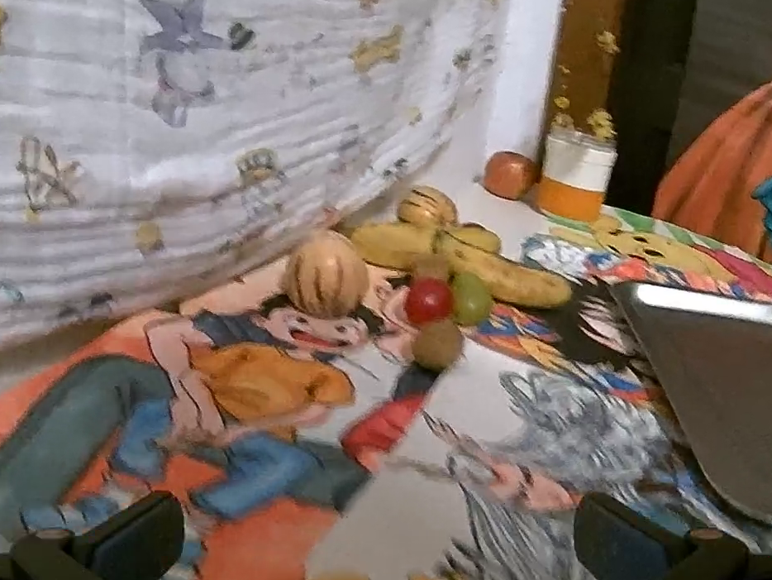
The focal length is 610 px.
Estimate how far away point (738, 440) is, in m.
0.303
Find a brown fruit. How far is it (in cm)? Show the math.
Pixel: (507, 176)
Edges: (485, 167), (534, 183)
Size in pixels = √((534 - 485)² + (183 - 167)²) = 52 px
Physical size ≈ 6.3 cm
Depth = focal length × physical size / size in pixels = 610 × 6.3 / 52 = 73.9 cm
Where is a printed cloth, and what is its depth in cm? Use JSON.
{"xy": [53, 49], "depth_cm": 18.3}
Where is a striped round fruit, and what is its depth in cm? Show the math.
Pixel: (324, 285)
Edges: (302, 245), (350, 314)
Size in pixels = √((350 - 302)² + (314 - 245)²) = 84 px
Physical size ≈ 4.9 cm
Depth = focal length × physical size / size in pixels = 610 × 4.9 / 84 = 35.6 cm
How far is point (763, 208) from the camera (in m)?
0.819
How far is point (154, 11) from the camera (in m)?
0.216
